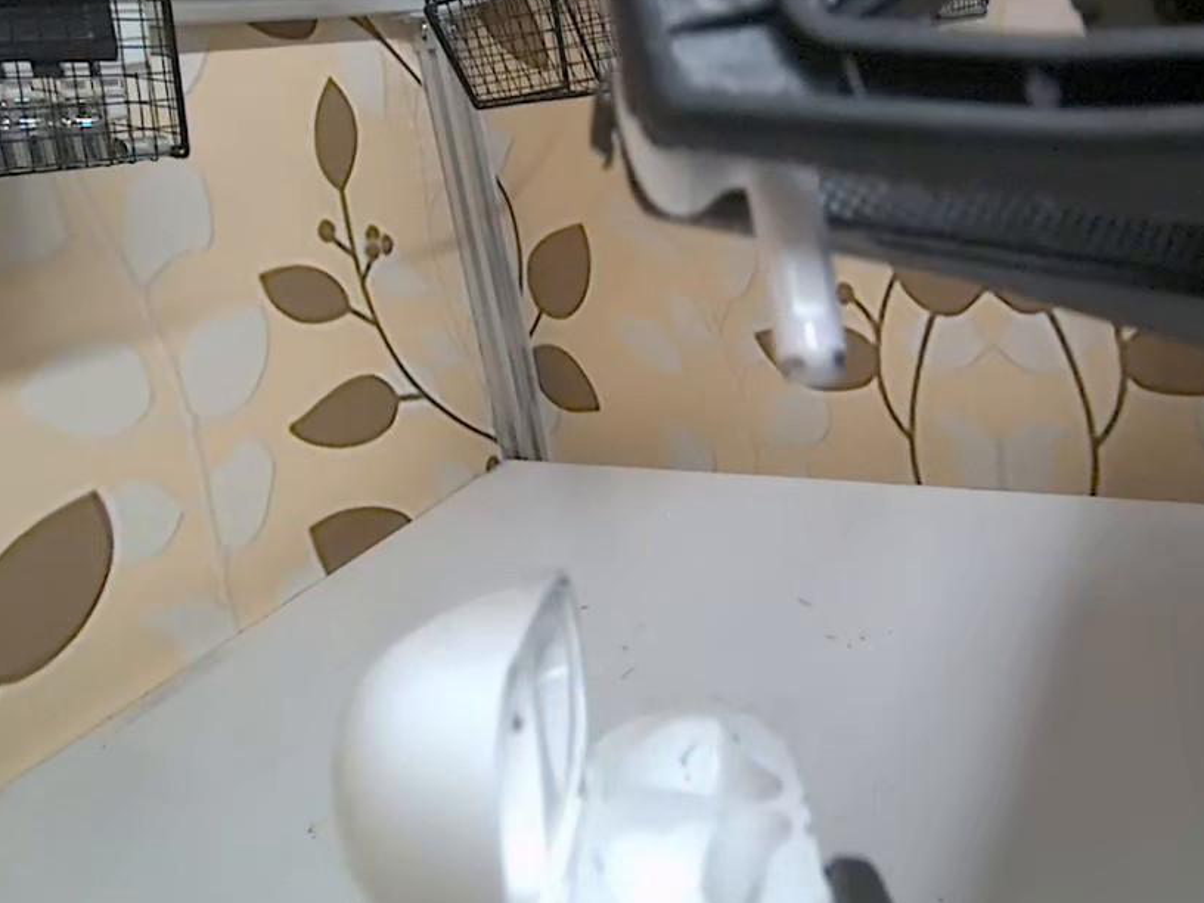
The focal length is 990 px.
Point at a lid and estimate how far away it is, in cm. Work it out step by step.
Position in the image: (464, 728)
Opposite edges: (336, 754), (580, 786)
Span in pixels = √((580 - 336)² + (786 - 754)²) = 246 px
Real span ≈ 2.0 cm
Distance = focal length × real span / span in pixels = 990 × 2.0 / 246 = 8.0 cm
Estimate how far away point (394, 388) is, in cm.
86.1
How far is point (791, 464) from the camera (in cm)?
85.6
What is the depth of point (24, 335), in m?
0.61
